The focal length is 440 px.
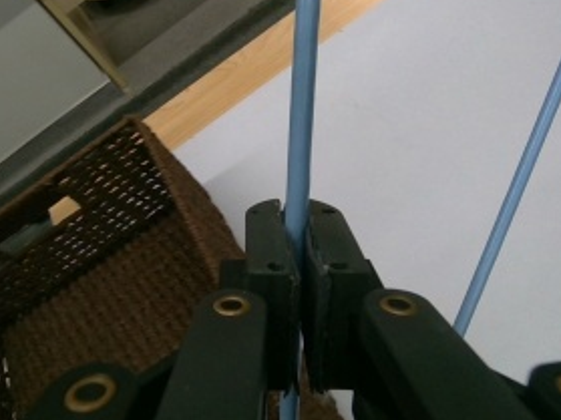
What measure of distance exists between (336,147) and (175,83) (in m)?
1.234

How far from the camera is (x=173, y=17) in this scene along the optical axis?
62.50 inches

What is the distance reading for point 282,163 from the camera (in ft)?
1.393

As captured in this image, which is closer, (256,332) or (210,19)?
(256,332)

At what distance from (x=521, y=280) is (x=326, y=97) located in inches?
9.40

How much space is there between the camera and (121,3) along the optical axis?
5.725 ft

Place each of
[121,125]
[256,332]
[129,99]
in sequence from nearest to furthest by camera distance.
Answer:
[256,332] < [121,125] < [129,99]

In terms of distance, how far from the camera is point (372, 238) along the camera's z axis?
1.198 feet

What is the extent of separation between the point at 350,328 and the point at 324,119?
14.58 inches

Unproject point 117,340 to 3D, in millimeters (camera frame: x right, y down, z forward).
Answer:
(-149, 120, 388)

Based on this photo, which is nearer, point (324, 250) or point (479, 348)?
point (324, 250)

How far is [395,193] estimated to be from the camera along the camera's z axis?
0.376 meters

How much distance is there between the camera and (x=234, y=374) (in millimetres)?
57

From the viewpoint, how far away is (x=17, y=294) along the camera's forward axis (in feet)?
1.348

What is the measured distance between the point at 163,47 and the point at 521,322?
1.505 m

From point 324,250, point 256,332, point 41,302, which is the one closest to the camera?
point 256,332

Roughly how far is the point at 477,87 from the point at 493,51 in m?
0.042

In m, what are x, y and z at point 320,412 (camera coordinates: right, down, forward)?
(0.026, 0.133, 0.287)

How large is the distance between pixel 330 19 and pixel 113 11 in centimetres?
155.4

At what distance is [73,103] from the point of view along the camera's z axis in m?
1.429

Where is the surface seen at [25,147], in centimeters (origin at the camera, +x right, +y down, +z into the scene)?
(-87.4, -21.4, 142.3)

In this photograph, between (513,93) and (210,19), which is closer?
(513,93)

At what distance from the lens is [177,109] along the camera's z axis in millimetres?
529
